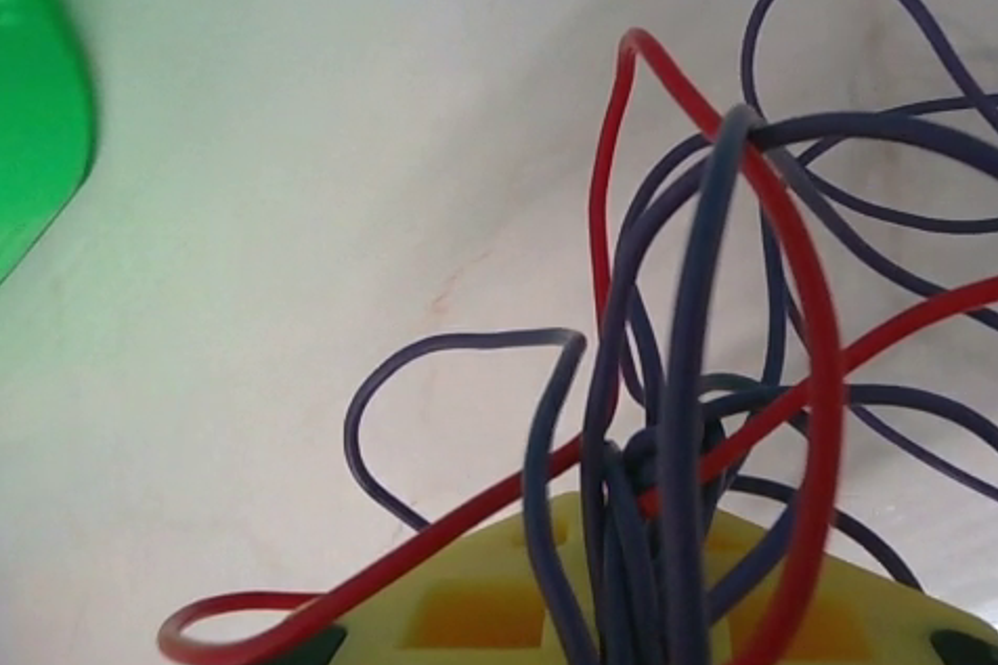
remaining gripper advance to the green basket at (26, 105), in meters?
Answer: 0.140 meters.
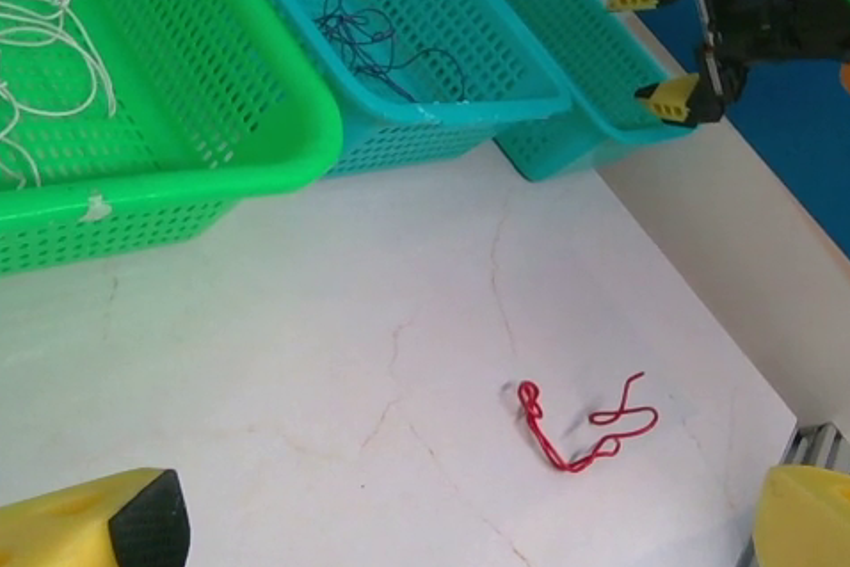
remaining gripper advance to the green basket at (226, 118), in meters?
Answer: 0.310 meters.
